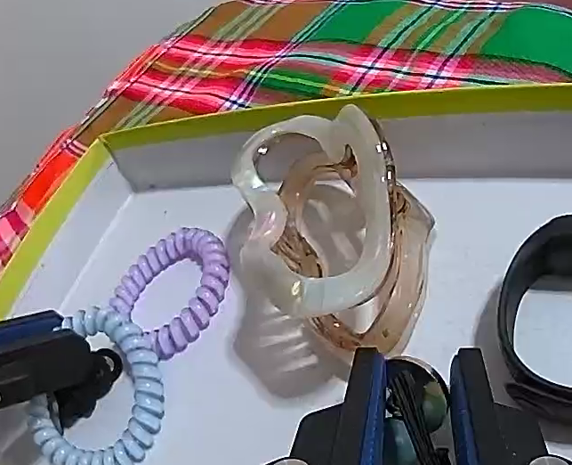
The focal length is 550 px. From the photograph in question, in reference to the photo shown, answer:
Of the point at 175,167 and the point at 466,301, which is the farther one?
the point at 175,167

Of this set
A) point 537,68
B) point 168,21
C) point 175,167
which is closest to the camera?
point 537,68

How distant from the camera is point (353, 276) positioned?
120 millimetres

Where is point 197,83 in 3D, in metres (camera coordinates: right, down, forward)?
(-0.054, -0.087, 0.314)

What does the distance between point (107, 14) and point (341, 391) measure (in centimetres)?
82.2

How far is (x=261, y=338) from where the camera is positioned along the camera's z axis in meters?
0.17

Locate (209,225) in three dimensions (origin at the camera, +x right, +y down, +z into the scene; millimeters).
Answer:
(-31, -3, 219)

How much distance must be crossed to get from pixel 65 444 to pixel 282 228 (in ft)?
0.34

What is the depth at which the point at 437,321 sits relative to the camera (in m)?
0.14

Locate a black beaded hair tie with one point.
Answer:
(417,434)

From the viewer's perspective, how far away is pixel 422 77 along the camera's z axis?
0.726 feet

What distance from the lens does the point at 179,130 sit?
0.23 m

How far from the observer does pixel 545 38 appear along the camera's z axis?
20.1cm

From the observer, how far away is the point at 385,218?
0.420 ft

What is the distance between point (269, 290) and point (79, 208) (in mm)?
148

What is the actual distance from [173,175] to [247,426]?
0.13m

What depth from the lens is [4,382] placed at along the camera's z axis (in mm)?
144

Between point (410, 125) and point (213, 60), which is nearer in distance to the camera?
point (410, 125)
